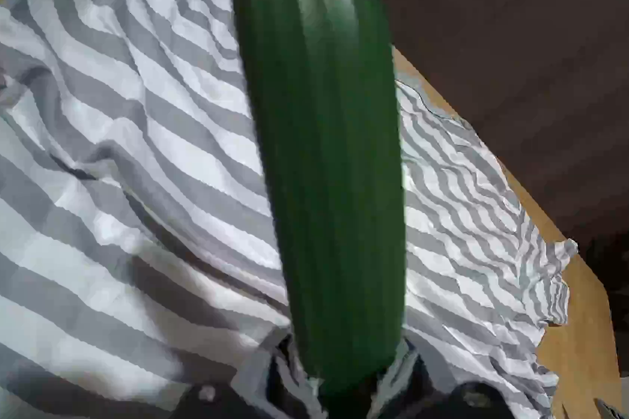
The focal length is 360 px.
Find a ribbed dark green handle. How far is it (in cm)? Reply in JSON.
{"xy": [310, 17], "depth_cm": 5.8}
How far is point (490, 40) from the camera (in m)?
0.954
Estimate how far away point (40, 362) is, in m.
0.116
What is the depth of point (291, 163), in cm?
6.7
